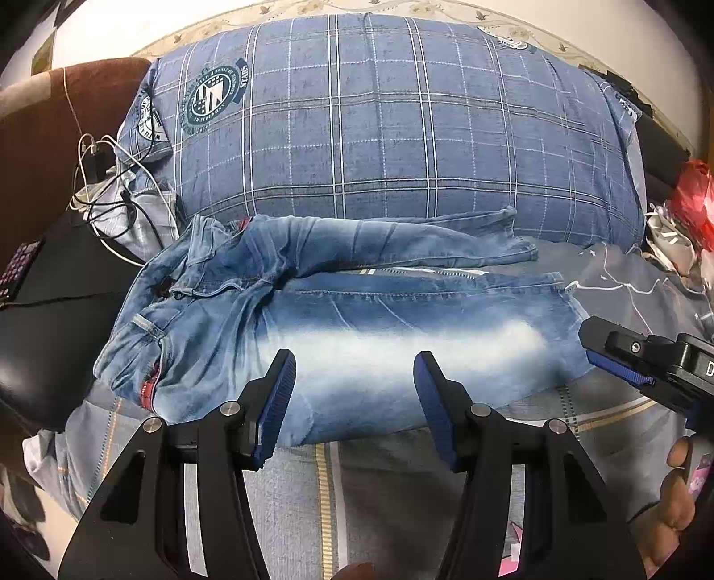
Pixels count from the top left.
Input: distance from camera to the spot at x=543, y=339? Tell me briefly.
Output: Looking through the camera, the spot at x=543, y=339 is about 23.3 cm away.
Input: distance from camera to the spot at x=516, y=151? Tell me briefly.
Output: Looking through the camera, the spot at x=516, y=151 is about 38.6 cm away.
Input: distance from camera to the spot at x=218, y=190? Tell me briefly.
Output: Looking through the camera, the spot at x=218, y=190 is about 42.4 cm away.
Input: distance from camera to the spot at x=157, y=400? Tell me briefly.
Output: Looking through the camera, the spot at x=157, y=400 is about 17.6 cm away.
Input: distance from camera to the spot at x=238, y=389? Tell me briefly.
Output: Looking through the camera, the spot at x=238, y=389 is about 21.1 cm away.
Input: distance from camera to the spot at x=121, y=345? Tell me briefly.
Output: Looking through the camera, the spot at x=121, y=345 is about 20.9 cm away.
